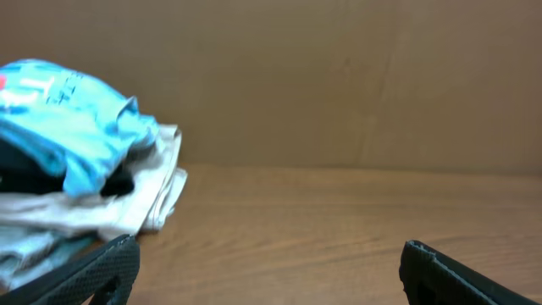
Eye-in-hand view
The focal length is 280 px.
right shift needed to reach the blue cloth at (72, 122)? no
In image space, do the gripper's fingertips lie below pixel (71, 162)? yes
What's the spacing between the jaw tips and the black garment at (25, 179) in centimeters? roughly 33.3 cm
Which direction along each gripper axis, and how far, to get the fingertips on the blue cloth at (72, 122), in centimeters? 23.1 cm left; 3.5 cm down; 22.8 cm forward
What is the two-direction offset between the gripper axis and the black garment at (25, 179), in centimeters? 26.7 cm left; 8.3 cm down
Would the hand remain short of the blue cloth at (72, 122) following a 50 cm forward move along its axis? no
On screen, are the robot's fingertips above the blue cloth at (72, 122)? no
